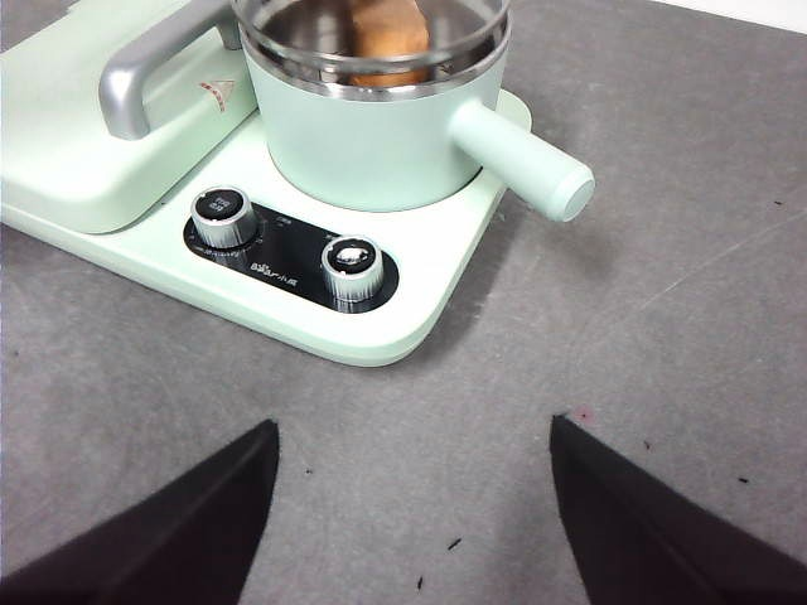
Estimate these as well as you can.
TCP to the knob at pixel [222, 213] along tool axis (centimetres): 21
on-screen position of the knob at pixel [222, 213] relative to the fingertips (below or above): above
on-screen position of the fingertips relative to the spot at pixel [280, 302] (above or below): below
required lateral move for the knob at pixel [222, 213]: left
